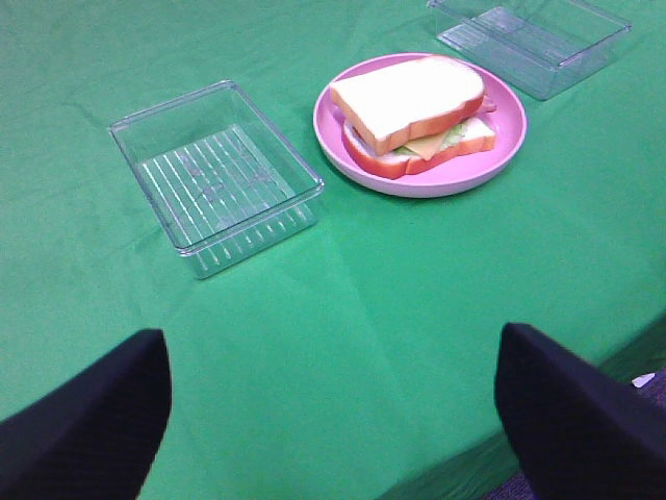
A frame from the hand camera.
**i need the depth for the sandwich at (415,116)
[metres] Just the number.**
0.476

**Between pixel (605,416) and pixel (187,477), which is nearer the lens?**
pixel (605,416)

**Nearer to camera: pixel (433,170), or pixel (392,426)?**
pixel (392,426)

